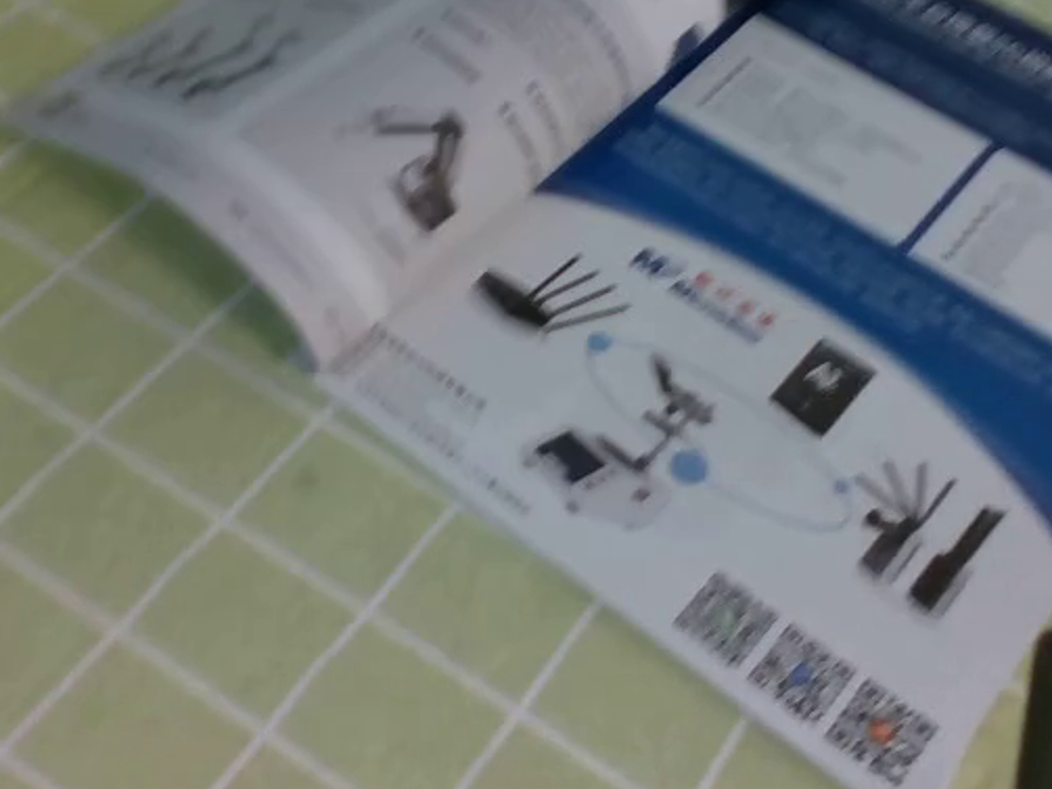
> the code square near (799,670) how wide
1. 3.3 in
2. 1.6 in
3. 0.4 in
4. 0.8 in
4. 0.8 in
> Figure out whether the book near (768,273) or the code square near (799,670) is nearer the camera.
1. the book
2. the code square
2. the code square
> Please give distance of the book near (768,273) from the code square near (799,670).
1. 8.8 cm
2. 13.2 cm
2. 13.2 cm
